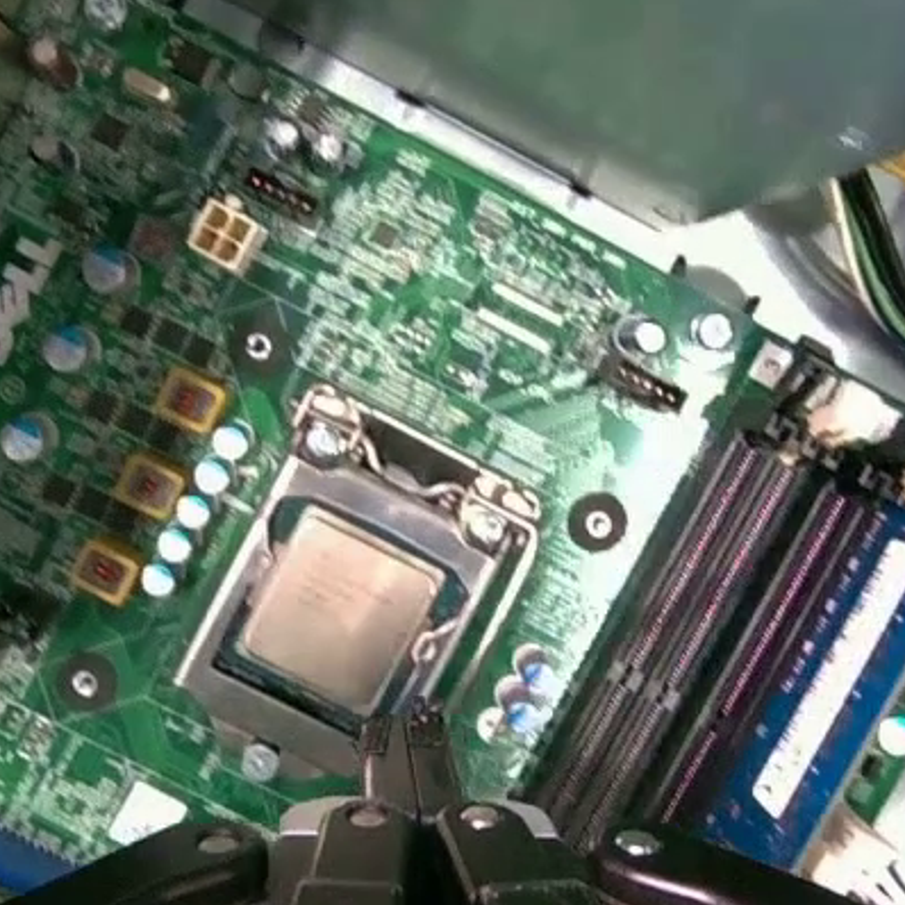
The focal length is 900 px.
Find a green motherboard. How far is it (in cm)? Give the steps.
Position in the image: (121, 255)
Edge pixels: (16, 834), (393, 128)
Apparent size = √((393 - 16)² + (834 - 128)²) = 800 px
Physical size ≈ 16.0 cm
Depth = focal length × physical size / apparent size = 900 × 16.0 / 800 = 18.0 cm
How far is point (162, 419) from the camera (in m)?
0.18
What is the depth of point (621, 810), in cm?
17.8
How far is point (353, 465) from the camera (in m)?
0.17
